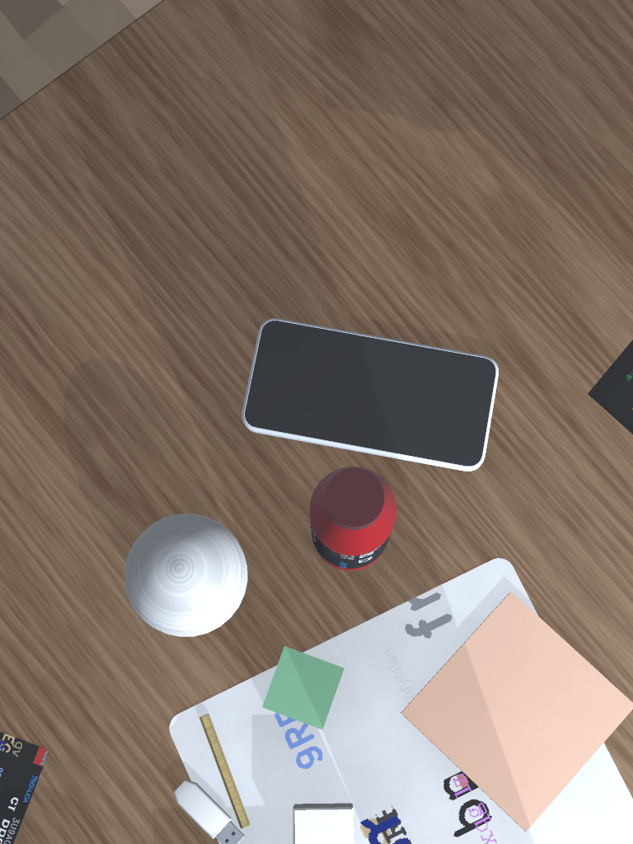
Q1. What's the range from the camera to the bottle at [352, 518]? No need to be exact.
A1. Depth: 0.65 metres.

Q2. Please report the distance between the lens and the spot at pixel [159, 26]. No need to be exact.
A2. Looks like 0.86 metres.

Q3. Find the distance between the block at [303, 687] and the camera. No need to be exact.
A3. It's about 0.73 metres away.

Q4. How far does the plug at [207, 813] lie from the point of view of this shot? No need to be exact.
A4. About 0.75 metres.

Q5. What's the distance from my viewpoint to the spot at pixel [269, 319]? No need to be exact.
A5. The depth is 0.81 metres.

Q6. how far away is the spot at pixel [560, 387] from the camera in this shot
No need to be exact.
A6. 0.81 metres or so.

